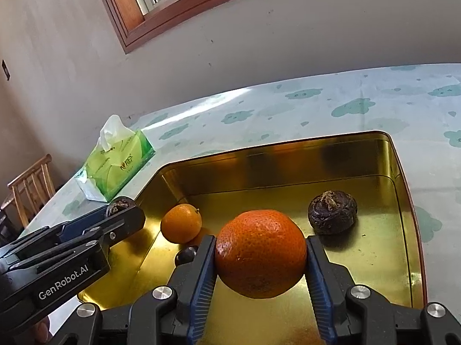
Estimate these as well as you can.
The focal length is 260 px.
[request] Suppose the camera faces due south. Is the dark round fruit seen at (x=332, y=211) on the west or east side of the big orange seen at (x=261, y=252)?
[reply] west
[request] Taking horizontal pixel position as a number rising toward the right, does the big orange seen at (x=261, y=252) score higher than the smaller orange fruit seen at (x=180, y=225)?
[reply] yes
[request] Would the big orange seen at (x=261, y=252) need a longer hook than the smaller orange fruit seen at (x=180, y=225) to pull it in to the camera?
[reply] no
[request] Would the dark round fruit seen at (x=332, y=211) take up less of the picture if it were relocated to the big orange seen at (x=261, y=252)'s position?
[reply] no
